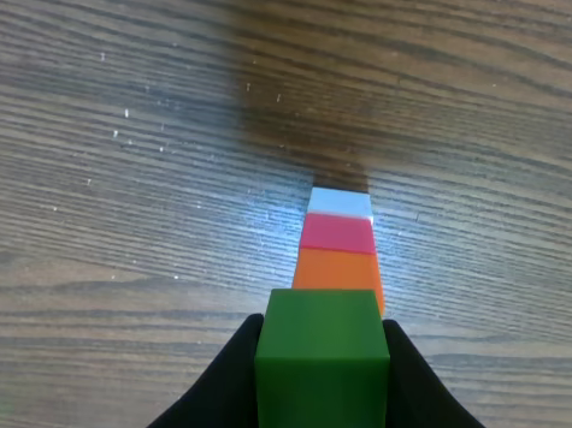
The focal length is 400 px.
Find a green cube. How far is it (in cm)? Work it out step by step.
Position in the image: (320, 352)
Endpoints: (255, 359), (389, 359)
Size in pixels = 389 - 255 = 134 px
Physical size: about 2.5 cm
Depth = focal length * physical size / size in pixels = 400 * 2.5 / 134 = 7.5 cm
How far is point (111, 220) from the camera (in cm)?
18.6
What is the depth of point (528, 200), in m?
0.173
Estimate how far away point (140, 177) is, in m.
0.177
